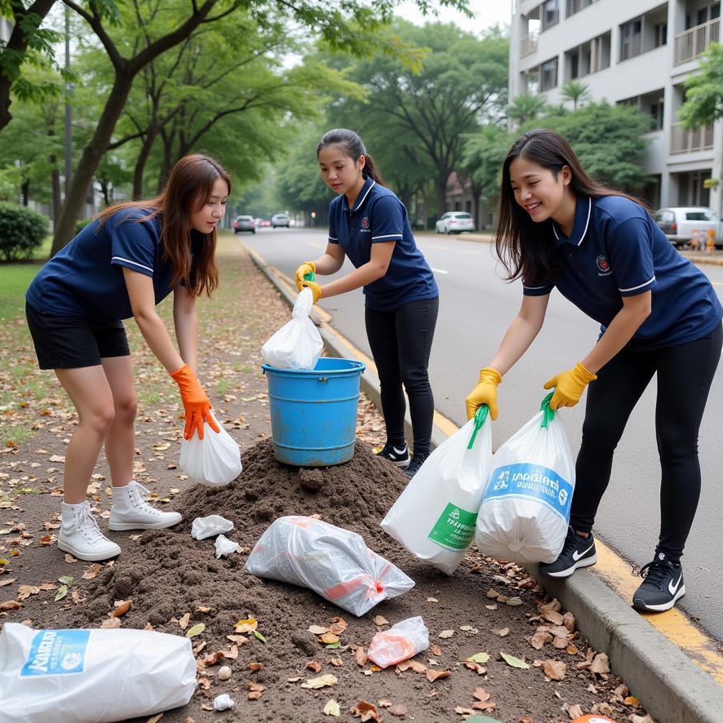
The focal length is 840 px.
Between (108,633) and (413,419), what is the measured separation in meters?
2.38

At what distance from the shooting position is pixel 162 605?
2.97 metres

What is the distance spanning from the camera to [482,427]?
3250 mm

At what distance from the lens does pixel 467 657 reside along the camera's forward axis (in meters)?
2.82

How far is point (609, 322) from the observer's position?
3112 mm

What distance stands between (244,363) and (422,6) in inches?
412

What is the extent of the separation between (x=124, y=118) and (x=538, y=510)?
24.1 metres

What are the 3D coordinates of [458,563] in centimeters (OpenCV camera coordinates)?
(39, 81, 335)

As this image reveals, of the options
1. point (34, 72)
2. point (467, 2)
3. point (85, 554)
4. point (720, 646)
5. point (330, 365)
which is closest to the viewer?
point (720, 646)

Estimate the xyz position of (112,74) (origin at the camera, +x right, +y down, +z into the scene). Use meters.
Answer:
(-6.83, -7.86, 22.99)

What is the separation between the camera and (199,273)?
12.1ft

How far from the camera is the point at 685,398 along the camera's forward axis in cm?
297

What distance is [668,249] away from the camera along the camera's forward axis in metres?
3.02

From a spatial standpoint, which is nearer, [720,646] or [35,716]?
[35,716]

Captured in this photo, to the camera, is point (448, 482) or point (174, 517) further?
point (174, 517)

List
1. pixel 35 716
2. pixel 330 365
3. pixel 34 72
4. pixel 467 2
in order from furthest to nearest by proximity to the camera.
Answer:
pixel 34 72 → pixel 467 2 → pixel 330 365 → pixel 35 716

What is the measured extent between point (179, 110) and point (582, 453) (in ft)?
78.0

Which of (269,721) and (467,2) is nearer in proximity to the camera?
(269,721)

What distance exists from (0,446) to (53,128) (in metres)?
25.0

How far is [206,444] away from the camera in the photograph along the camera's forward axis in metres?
3.59

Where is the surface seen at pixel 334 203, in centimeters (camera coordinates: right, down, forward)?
(-14, -86, 457)

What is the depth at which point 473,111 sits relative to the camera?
5209 cm

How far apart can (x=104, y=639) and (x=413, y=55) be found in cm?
1602
